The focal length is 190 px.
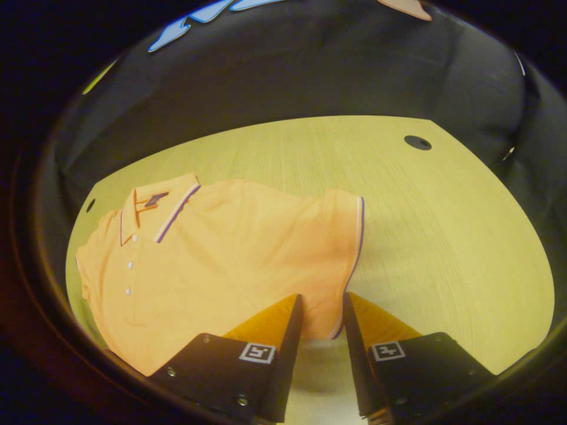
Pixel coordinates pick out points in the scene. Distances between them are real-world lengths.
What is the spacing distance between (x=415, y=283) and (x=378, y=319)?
0.069 m

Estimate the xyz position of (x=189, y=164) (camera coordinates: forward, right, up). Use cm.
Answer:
(33.8, -19.5, 10.8)

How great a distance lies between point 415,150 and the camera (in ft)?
0.821

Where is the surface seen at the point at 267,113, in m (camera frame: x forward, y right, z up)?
(0.384, -0.048, 0.258)

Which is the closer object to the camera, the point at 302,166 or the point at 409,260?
the point at 409,260

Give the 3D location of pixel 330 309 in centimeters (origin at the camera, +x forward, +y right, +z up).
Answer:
(13.1, 3.4, -8.9)

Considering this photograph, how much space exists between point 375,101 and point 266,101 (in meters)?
0.252

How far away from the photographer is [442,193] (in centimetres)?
18.1

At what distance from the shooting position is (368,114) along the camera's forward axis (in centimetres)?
36.8

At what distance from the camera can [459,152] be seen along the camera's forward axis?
23.6 cm

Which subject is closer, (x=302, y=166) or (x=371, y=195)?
(x=371, y=195)

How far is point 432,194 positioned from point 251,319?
24.7 centimetres

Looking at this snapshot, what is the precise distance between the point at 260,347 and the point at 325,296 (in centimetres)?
8.8

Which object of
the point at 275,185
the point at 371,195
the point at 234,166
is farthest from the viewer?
the point at 234,166

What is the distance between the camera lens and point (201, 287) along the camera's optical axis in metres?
0.160

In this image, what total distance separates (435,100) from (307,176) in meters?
0.424

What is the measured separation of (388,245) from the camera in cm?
15.3

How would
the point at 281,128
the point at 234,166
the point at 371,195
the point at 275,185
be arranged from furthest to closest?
the point at 281,128
the point at 234,166
the point at 275,185
the point at 371,195

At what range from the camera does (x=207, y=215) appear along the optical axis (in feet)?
0.738

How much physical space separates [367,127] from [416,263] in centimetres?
31.9

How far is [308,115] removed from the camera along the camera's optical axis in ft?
1.266

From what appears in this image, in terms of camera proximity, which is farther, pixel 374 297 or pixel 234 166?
pixel 234 166

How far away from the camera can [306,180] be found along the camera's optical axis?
0.771 feet
